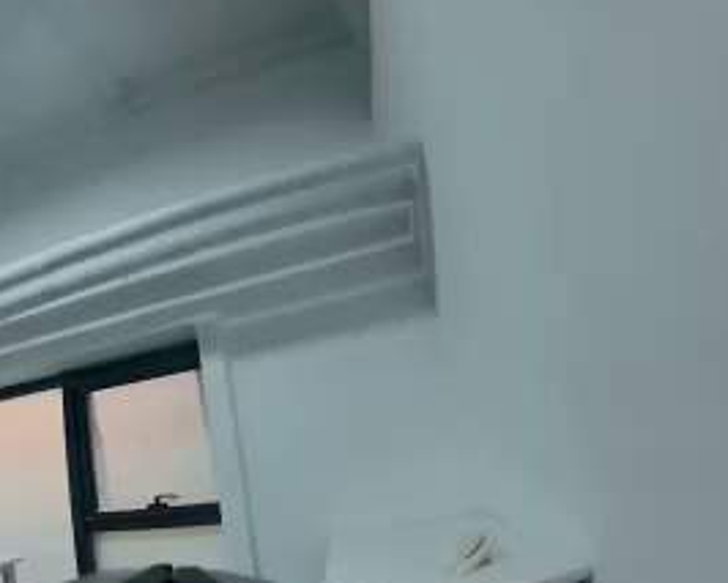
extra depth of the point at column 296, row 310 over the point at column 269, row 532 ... 0.39 m
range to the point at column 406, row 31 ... 1.41 m
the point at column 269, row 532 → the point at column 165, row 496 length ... 0.67 m
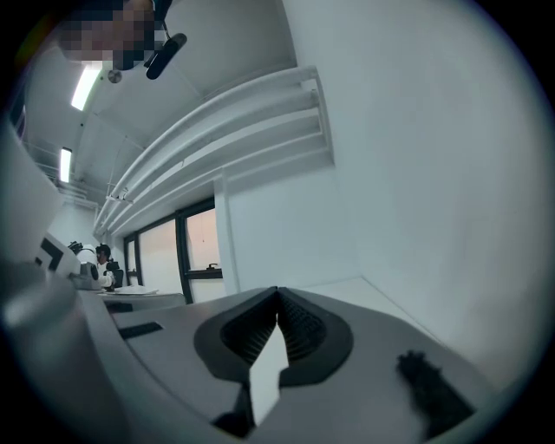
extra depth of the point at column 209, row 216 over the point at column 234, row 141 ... 0.42 m
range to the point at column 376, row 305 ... 0.42 m
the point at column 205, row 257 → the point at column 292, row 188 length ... 1.29 m
